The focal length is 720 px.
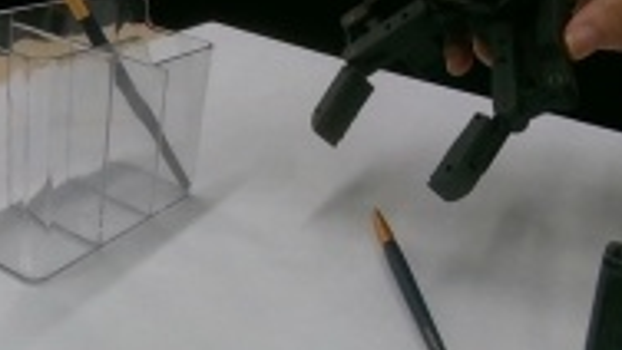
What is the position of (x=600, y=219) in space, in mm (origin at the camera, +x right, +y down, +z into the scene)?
(172, 29, 471)

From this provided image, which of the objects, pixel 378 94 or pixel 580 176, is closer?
pixel 580 176

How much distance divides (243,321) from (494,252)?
165 millimetres

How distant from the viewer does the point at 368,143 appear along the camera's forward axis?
515 mm

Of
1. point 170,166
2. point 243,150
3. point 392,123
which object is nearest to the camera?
point 170,166

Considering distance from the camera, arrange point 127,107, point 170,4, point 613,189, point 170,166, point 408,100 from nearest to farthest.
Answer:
point 127,107
point 170,166
point 613,189
point 408,100
point 170,4

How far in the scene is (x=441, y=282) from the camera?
14.42 inches

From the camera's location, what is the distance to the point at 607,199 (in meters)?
0.502

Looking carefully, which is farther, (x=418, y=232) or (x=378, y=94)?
(x=378, y=94)

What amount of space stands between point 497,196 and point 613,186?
0.327 ft

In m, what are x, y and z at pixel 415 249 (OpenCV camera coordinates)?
(0.053, 0.040, 0.391)

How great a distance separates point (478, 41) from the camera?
0.379 metres

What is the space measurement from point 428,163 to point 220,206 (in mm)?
169

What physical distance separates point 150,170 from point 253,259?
6.7cm

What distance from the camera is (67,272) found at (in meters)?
0.306

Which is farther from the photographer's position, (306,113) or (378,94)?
(378,94)

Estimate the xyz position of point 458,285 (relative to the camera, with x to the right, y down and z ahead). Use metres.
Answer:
(0.070, 0.055, 0.367)

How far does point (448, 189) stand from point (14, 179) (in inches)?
7.61

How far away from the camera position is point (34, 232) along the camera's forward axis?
0.931ft

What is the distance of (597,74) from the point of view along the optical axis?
91.1 cm

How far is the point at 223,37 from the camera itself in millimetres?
695

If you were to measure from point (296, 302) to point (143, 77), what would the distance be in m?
0.121

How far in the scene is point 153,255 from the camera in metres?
0.334
